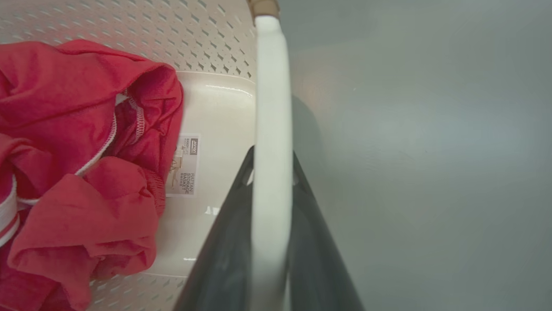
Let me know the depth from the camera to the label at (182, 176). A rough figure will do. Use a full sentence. The label at (182, 176) appears at a camera distance of 22 centimetres.
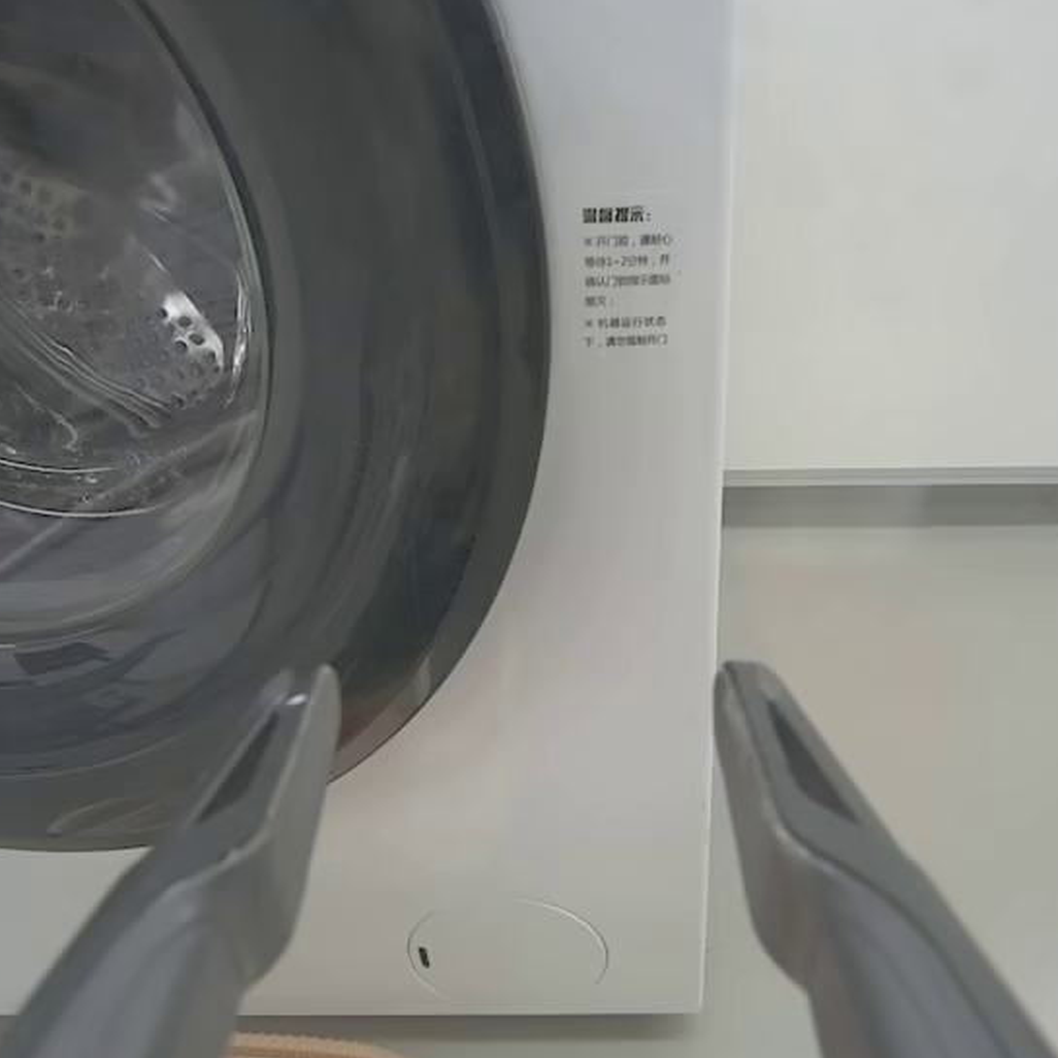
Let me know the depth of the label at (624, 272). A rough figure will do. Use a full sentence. The label at (624, 272) appears at a camera distance of 34 centimetres.
